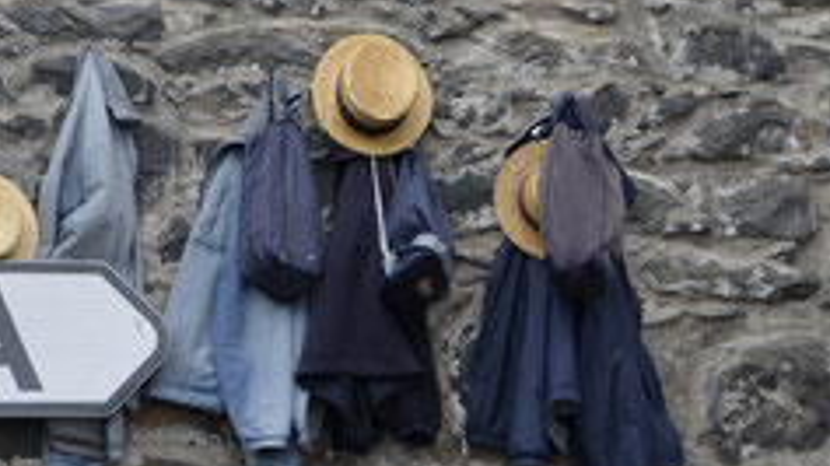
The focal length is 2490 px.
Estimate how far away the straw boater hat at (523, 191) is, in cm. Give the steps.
Opposite edges: (531, 140), (531, 257)
Physical size: about 36.0 cm
Size in the image = 257 - 140 = 117 px
Depth = focal length * physical size / size in the image = 2490 * 36.0 / 117 = 766.2 cm
